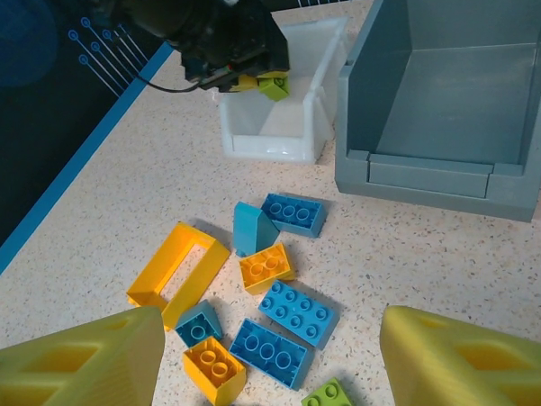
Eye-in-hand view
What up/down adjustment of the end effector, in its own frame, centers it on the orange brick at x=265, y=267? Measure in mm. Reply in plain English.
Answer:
The up/down offset of the orange brick at x=265, y=267 from the tool axis, in the end effector's frame, is 141 mm down.
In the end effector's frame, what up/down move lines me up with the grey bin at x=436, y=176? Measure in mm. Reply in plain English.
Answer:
In the gripper's own frame, the vertical correction needed to align with the grey bin at x=436, y=176 is 39 mm down.
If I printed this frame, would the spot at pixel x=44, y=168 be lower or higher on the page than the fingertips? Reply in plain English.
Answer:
In the frame, the spot at pixel x=44, y=168 appears higher than the fingertips.
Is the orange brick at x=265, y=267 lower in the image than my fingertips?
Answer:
No.
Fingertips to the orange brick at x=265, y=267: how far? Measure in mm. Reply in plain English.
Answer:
The orange brick at x=265, y=267 sits 247 mm from the gripper's fingertips.
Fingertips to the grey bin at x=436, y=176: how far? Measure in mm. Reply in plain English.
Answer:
The grey bin at x=436, y=176 sits 233 mm from the gripper's fingertips.
